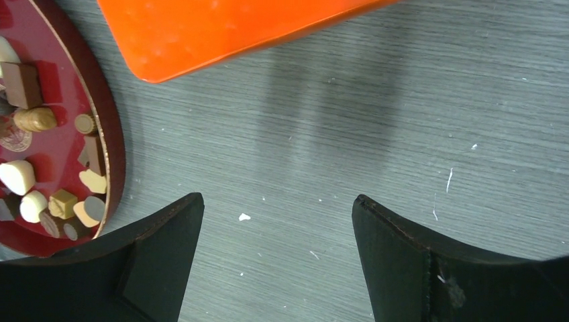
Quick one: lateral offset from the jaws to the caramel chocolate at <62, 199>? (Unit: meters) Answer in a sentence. The lateral move that lines the hand up with the caramel chocolate at <62, 199> is 0.214 meters left.
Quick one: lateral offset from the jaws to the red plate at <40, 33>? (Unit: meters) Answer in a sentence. The lateral move that lines the hand up with the red plate at <40, 33> is 0.191 meters left.
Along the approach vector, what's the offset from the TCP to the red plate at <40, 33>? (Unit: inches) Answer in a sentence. The gripper's remaining advance to be level with the red plate at <40, 33> is 5.9 inches.
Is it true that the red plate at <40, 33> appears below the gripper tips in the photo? No.
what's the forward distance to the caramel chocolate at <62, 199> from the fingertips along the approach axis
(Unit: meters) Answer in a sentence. The forward distance from the fingertips along the gripper's pointing direction to the caramel chocolate at <62, 199> is 0.075 meters.
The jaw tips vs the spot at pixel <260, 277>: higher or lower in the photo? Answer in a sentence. The jaw tips are higher in the photo.
